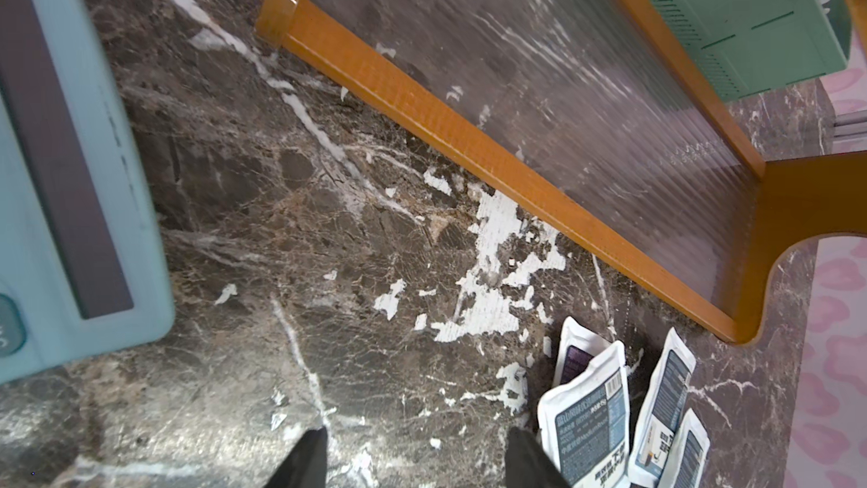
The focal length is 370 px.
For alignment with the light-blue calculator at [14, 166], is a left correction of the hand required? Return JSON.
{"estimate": true}
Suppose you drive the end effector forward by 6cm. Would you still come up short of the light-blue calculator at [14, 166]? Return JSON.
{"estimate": false}
